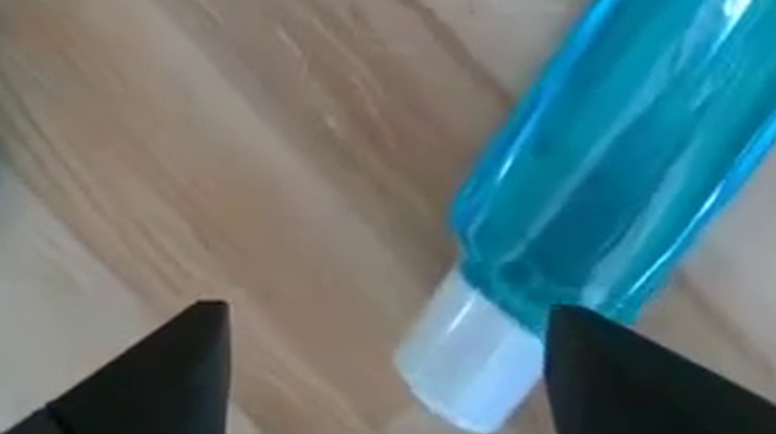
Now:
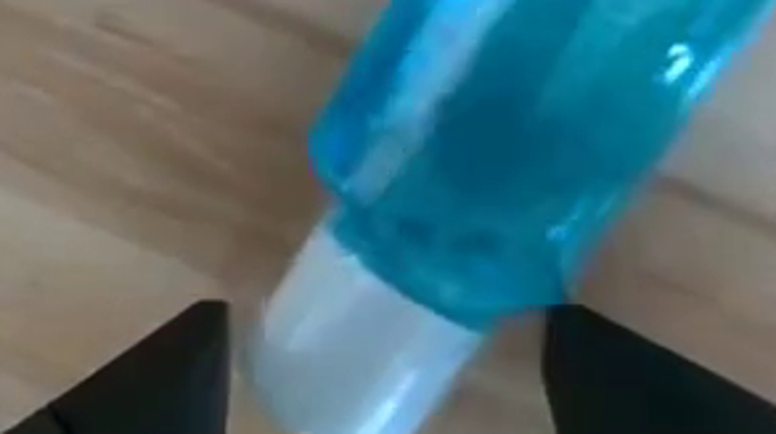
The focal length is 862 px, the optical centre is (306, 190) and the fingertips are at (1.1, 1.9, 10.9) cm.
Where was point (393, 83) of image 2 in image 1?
[508, 156]
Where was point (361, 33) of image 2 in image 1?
[514, 90]
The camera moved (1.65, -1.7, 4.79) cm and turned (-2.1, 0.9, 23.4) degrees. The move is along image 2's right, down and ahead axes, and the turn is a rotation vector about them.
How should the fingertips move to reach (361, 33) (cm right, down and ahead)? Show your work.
Match in image 1: (514, 90)
Lens distortion: small
Without the rotation = (514, 90) rotated by (2.1, -0.9, -23.4) degrees = (438, -13)
Parallax in x = 438 - 361 = 77 px
Pixels from centre = 438 - 306 = 132 px
Depth = (focal length · move right - pixels from centre · move ahead) / parallax = (862 · 1.65 - 132 · 4.79) / 77 = (1422.3 - 632.28) / 77 = 790.02 / 77 = 10.3 cm
Right of the camera = (x - centre x) · depth / focal length = (361 - 306) · 10.3 / 862 = 0.7 cm
Down from the camera = (y - centre y) · depth / focal length = (33 - 190) · 10.3 / 862 = -1.9 cm
Offset = (right, down, depth) - fingertips = (0.7, -1.9, 10.3) - (1.1, 1.9, 10.9) = (-0.4, -3.8, -0.6) cm
If I closed now, would that point be between the fingertips? no
